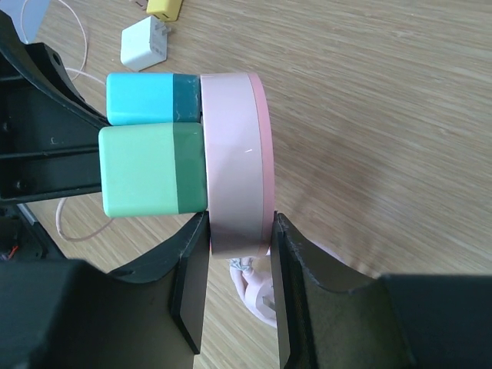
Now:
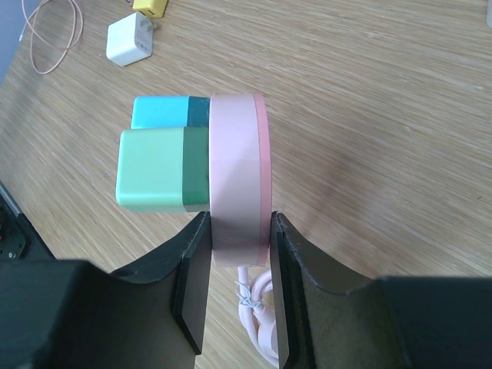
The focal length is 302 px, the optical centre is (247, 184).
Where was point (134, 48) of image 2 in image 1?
[148, 52]
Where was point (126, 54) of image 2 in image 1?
[140, 58]
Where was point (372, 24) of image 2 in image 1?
[401, 23]
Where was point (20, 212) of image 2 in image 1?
[36, 221]
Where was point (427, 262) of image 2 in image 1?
[469, 270]
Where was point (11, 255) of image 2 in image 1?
hidden
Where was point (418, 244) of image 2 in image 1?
[459, 252]
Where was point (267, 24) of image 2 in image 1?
[287, 26]
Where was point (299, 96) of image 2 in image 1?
[325, 99]
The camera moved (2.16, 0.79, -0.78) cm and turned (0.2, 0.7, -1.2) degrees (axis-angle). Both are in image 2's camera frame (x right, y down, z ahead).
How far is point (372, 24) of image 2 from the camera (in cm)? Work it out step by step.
Same point in image 1: (401, 23)
Lens distortion: small
Corrected for the turn = (401, 23) rotated by (-0.2, -0.7, 1.2) degrees = (399, 29)
Disparity in x = 399 - 372 = 27 px
Pixels from centre = 399 - 247 = 152 px
Depth = (focal length * move right - pixels from centre * move ahead) / disparity = (302 * 2.16 - 152 * (-0.78)) / 27 = (652.32 - (-118.56)) / 27 = 770.88 / 27 = 28.6 cm
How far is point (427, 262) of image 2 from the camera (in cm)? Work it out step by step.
Same point in image 1: (469, 270)
Lens distortion: small
Corrected for the turn = (469, 270) rotated by (-0.2, -0.7, 1.2) degrees = (462, 275)
Disparity in x = 462 - 427 = 35 px
Pixels from centre = 462 - 247 = 215 px
Depth = (focal length * move right - pixels from centre * move ahead) / disparity = (302 * 2.16 - 215 * (-0.78)) / 35 = (652.32 - (-167.7)) / 35 = 820.02 / 35 = 23.4 cm
